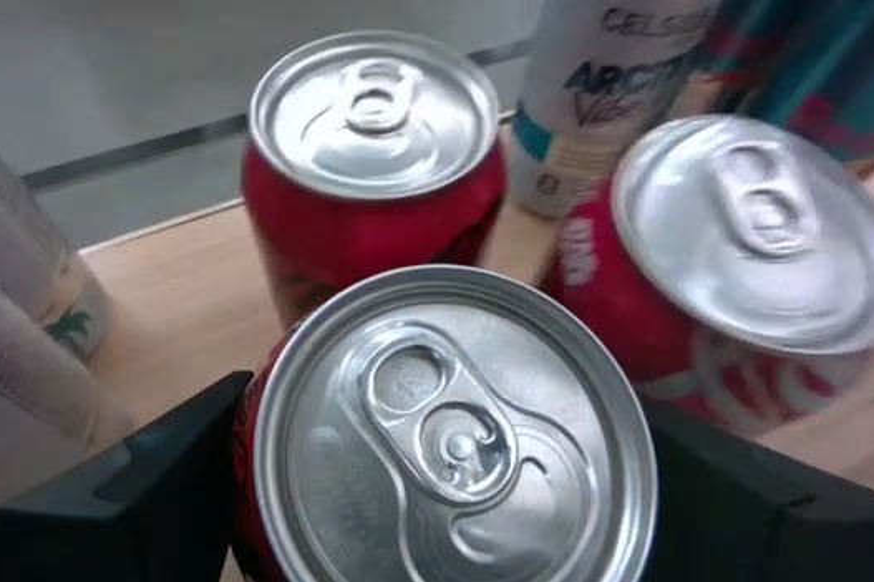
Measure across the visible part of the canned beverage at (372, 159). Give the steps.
True span ≈ 5.8 cm
Opposite edges: (246, 201), (496, 118)
Span in pixels = √((496 - 246)² + (201 - 118)²) = 263 px
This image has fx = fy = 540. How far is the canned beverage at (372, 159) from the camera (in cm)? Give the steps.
Distance from the camera = focal length · true span / span in pixels = 540 · 5.8 / 263 = 11.9 cm
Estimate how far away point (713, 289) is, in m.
0.090
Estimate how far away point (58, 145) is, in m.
1.527
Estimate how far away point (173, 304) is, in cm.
23.3
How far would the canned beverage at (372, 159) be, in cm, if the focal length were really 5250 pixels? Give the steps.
Distance from the camera = focal length · true span / span in pixels = 5250 · 5.8 / 263 = 115.8 cm
